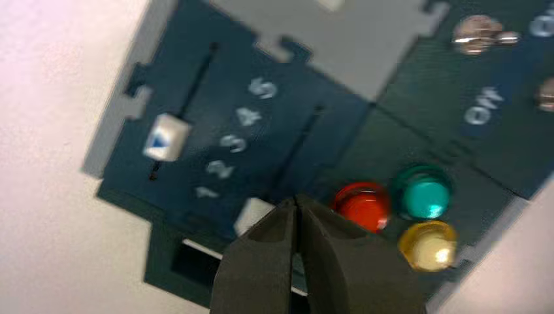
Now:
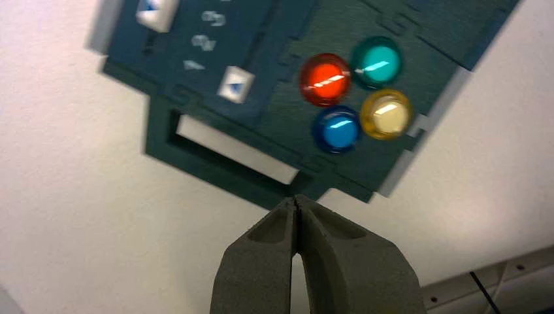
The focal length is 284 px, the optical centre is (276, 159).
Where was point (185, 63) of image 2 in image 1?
[197, 190]
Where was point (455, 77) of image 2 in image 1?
[509, 206]
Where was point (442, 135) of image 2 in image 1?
hidden
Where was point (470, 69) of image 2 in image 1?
[528, 198]
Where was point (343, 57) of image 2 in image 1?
[384, 187]
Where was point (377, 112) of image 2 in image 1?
[420, 249]
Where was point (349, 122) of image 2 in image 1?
hidden
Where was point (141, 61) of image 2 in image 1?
[144, 187]
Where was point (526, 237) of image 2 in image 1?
out of view
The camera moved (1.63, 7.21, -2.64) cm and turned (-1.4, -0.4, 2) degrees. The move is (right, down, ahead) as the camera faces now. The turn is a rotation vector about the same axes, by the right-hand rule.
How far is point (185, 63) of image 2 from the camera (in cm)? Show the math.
Match in image 1: (197, 190)
Lens distortion: small
Without the rotation = (197, 190) rotated by (1.4, 0.4, -2) degrees = (200, 186)
Shift in y = 186 − 63 = 123 px
Pixels from centre = 186 − 159 = 27 px
Depth = (focal length × move down − pixels from centre × move ahead) / shift = (284 × 7.21 − 27 × (-2.64)) / 123 = (2047.64 − (-71.28)) / 123 = 2118.92 / 123 = 17.2 cm
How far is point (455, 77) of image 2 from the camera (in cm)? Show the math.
Match in image 1: (509, 206)
Lens distortion: small
Without the rotation = (509, 206) rotated by (1.4, 0.4, -2) degrees = (513, 191)
Shift in y = 191 − 77 = 114 px
Pixels from centre = 191 − 159 = 32 px
Depth = (focal length × move down − pixels from centre × move ahead) / shift = (284 × 7.21 − 32 × (-2.64)) / 114 = (2047.64 − (-84.48)) / 114 = 2132.12 / 114 = 18.7 cm
